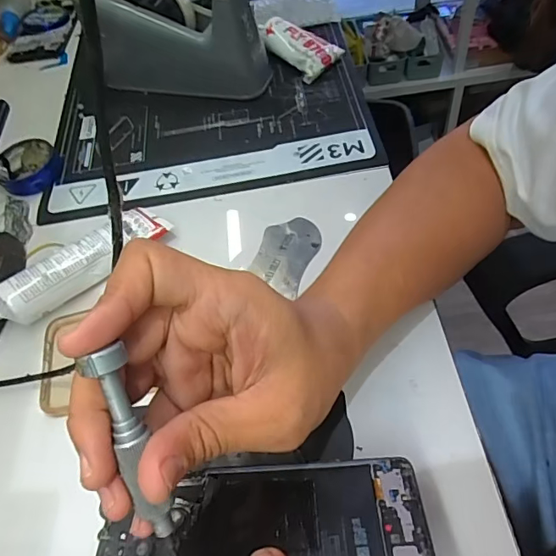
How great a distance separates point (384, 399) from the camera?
32.2cm

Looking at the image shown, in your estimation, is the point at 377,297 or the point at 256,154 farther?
the point at 256,154

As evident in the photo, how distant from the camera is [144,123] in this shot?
0.54 metres

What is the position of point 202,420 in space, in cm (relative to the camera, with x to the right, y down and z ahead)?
(-3.0, 5.8, 19.4)

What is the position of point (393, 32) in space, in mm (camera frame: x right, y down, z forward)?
(312, -653, 1258)

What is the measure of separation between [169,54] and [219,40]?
62mm

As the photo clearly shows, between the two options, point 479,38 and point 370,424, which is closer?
point 370,424

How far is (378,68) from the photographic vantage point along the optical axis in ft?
4.22

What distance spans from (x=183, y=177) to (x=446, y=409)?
0.32 m

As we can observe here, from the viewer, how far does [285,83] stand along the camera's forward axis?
544 millimetres

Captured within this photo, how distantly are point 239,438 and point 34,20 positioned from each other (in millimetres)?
708

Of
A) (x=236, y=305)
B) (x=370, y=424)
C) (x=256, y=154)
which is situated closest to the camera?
(x=236, y=305)

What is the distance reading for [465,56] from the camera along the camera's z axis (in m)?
1.31

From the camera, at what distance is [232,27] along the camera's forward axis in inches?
19.19

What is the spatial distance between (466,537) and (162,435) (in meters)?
0.20

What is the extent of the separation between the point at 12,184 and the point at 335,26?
41.3 centimetres

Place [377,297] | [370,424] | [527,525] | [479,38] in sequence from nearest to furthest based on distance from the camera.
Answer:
1. [377,297]
2. [370,424]
3. [527,525]
4. [479,38]

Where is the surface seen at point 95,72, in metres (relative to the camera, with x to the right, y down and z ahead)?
(-0.215, -0.244, 0.584)

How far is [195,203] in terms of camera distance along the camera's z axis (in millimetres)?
463

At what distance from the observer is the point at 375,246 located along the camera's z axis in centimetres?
29.4

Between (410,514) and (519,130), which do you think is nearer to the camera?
(410,514)

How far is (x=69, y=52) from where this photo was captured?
0.64 meters

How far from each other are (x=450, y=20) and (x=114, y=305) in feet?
4.92
